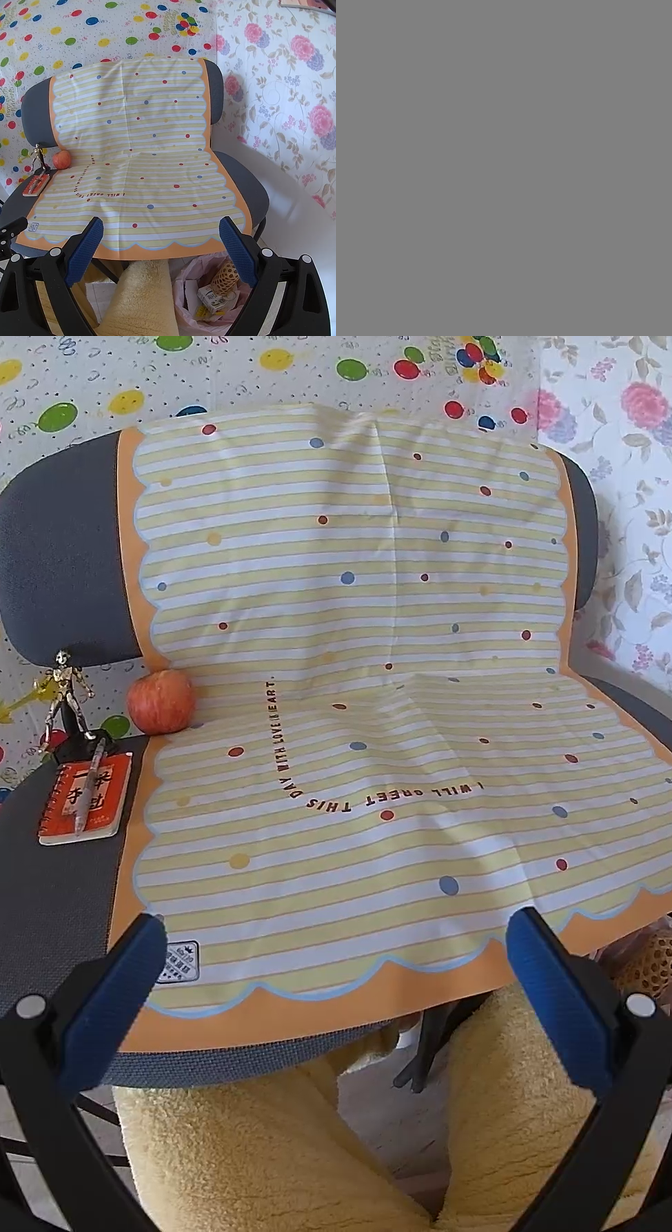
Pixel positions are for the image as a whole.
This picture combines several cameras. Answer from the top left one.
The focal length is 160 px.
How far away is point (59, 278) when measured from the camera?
1.73 inches

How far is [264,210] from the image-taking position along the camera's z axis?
1.105 ft

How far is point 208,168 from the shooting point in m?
0.477

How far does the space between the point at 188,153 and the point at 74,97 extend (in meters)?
0.456

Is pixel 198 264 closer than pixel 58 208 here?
No

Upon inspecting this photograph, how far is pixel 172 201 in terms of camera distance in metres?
0.365

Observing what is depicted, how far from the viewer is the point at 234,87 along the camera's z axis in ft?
2.283

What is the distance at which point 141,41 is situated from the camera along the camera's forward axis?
54.4 cm

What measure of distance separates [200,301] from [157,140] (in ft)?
1.968

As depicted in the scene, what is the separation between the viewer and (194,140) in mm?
582

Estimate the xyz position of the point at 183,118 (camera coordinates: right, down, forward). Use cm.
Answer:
(5.4, -17.3, 54.4)

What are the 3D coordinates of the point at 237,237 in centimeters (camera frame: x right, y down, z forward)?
(4.1, 4.0, 8.1)

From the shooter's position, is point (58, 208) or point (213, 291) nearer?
point (58, 208)

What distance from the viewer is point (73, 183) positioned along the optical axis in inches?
16.69

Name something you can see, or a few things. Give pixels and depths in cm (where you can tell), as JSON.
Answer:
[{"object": "pink-lined trash bin", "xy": [184, 292]}, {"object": "milk carton", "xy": [211, 299], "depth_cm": 37.2}]

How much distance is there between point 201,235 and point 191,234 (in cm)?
2.2

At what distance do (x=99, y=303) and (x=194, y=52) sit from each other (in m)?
1.290

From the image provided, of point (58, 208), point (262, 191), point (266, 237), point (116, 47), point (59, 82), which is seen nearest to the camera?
point (58, 208)
